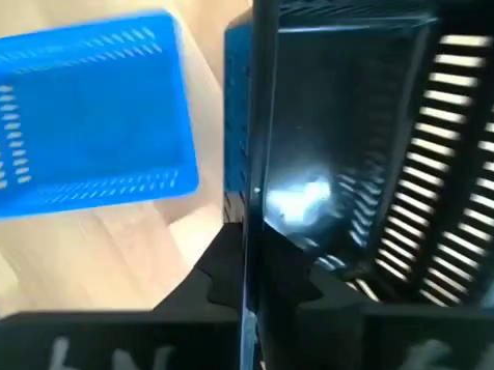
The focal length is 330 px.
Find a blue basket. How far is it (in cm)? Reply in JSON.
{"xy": [69, 98], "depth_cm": 25.5}
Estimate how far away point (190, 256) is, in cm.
27.8
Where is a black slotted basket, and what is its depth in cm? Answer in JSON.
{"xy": [398, 131], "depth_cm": 19.1}
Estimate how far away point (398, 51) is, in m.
0.17
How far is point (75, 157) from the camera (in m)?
0.26
